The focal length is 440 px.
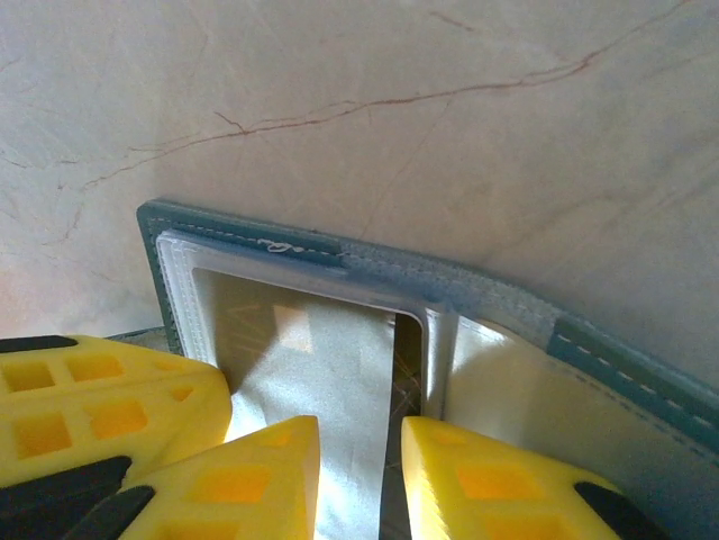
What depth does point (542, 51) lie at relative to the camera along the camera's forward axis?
0.058 meters

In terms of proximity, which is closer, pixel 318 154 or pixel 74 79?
pixel 318 154

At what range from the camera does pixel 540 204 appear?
6.7 cm

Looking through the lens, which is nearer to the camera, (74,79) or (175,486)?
(175,486)

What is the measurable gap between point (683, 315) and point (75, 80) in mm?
132

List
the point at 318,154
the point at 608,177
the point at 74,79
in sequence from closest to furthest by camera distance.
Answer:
1. the point at 608,177
2. the point at 318,154
3. the point at 74,79

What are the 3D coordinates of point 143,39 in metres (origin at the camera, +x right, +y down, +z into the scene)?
(-0.043, -0.047, 0.089)

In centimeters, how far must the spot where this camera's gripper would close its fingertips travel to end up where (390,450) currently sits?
0.9

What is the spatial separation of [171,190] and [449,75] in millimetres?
72

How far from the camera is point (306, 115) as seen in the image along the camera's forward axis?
7.9cm

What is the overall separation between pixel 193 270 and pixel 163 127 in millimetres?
33

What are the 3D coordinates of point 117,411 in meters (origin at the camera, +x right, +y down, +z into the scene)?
(-0.048, 0.028, 0.088)

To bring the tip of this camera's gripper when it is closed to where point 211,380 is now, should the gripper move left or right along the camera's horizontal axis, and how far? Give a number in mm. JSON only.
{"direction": "left", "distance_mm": 36}

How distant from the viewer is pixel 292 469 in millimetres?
68

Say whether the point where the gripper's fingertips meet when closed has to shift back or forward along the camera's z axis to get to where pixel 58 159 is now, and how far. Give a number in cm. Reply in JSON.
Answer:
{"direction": "forward", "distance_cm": 2.9}

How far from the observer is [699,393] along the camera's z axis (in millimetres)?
64

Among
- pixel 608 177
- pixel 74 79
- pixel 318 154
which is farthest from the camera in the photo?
pixel 74 79

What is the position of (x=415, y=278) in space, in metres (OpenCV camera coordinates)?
(0.011, 0.001, 0.081)

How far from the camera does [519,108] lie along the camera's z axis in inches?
2.45

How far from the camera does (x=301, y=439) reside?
0.257 feet

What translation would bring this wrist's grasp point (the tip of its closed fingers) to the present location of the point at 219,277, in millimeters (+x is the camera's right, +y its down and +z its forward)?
(-32, -34, 8)

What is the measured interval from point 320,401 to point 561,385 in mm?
52

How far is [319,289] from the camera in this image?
0.088m

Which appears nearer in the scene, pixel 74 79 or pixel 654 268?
pixel 654 268

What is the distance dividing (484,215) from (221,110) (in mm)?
55

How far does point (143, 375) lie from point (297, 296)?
1.62 inches

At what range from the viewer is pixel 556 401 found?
0.072 meters
